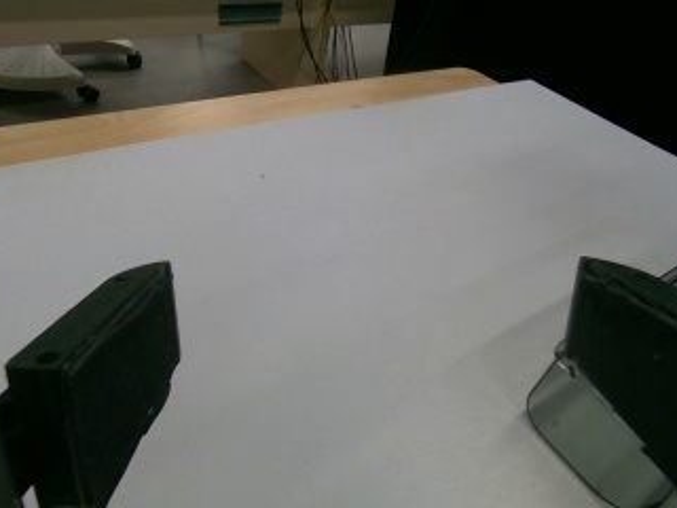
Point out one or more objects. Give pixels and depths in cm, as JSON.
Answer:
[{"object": "box", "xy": [604, 449], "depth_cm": 22.2}]

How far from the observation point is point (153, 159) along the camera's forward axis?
33.9cm

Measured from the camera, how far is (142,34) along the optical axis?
1251mm

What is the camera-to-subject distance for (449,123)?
0.466 meters

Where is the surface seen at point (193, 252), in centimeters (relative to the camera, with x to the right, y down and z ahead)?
(-8.8, -0.1, 27.5)

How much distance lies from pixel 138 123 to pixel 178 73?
1.569 metres

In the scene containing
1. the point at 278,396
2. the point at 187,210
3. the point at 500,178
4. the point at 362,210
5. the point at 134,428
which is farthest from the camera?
the point at 500,178

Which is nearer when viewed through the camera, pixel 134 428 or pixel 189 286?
pixel 134 428

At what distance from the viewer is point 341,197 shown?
34.1 cm

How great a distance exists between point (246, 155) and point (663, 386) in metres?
0.331

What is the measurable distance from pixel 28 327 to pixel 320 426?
0.151 meters

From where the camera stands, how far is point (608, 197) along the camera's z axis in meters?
0.405

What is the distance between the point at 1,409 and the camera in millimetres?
60

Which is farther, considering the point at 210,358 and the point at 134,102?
the point at 134,102

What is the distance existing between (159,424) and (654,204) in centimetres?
43.1

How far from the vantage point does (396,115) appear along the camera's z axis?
1.513 feet

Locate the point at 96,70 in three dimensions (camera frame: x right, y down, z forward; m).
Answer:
(-0.909, -0.686, 1.682)

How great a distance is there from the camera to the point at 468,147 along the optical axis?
1.422ft
